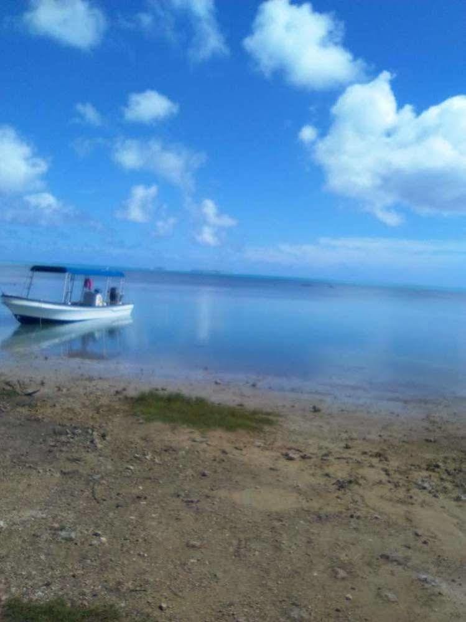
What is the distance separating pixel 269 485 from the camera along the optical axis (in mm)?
8125

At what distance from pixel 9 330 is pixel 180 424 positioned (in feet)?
67.3

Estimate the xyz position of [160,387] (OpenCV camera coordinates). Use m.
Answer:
(-2.06, 2.18, 16.30)

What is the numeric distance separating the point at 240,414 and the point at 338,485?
4.76 metres

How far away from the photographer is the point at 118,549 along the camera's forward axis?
598 cm

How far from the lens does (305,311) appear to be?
54250 millimetres

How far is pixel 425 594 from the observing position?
18.1ft

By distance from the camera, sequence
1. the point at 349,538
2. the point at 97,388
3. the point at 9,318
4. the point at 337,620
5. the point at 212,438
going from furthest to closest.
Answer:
the point at 9,318, the point at 97,388, the point at 212,438, the point at 349,538, the point at 337,620

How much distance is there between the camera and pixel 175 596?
524 cm

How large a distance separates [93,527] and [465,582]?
400 cm

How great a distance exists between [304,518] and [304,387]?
10.8m

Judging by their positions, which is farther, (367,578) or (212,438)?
(212,438)

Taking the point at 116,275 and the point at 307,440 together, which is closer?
the point at 307,440

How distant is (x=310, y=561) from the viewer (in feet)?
19.7

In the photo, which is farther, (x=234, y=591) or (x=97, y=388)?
(x=97, y=388)

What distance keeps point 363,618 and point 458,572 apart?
1449 millimetres

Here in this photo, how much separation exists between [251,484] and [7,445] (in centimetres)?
407

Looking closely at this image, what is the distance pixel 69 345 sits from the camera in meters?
24.8

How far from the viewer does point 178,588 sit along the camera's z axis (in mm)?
5379

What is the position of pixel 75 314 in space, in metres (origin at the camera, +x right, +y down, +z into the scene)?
(-8.89, 0.18, 32.28)

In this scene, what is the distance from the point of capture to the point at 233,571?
5699 millimetres

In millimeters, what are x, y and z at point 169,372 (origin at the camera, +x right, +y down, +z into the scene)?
(-2113, 2051, 19031)

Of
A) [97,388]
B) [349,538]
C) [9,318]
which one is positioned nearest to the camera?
[349,538]
